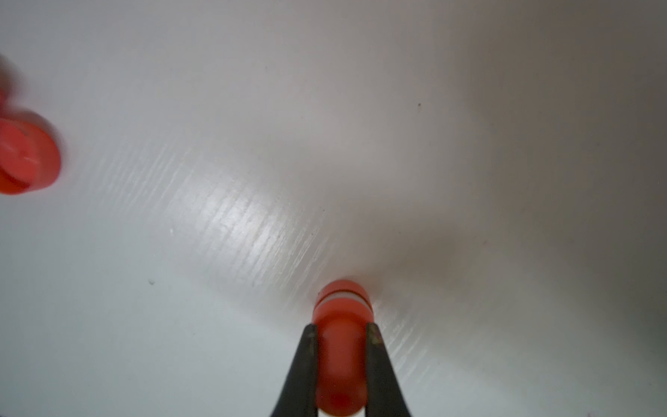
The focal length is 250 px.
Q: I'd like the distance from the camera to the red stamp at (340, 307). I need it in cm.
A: 9.6 centimetres
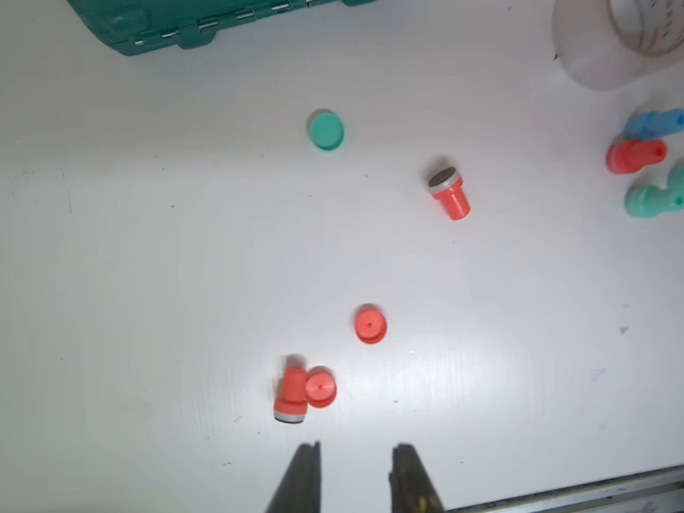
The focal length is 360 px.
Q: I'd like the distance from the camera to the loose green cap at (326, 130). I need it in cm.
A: 27.7 centimetres
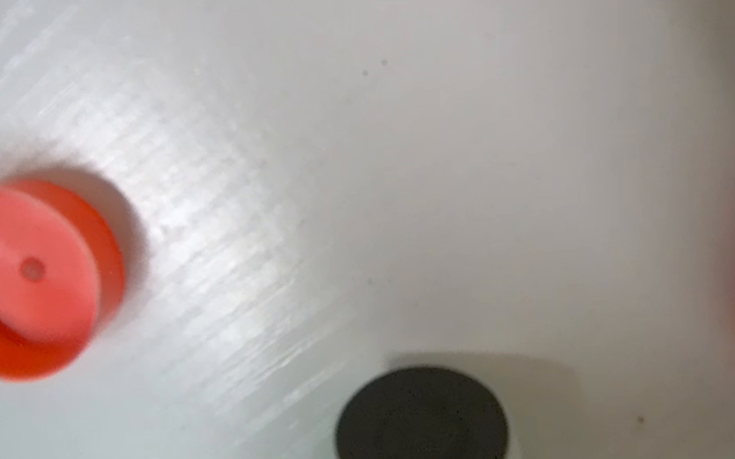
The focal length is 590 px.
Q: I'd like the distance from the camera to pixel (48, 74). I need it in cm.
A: 8.4 centimetres
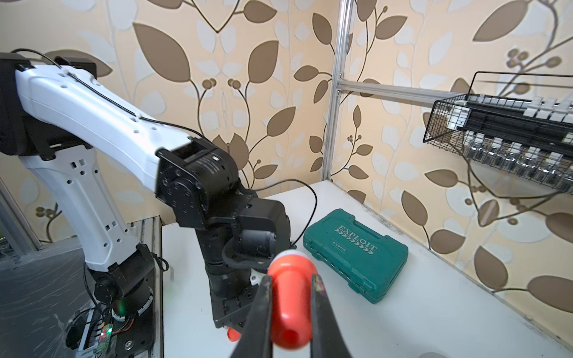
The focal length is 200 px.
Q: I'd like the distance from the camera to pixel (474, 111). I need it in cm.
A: 38.0 centimetres
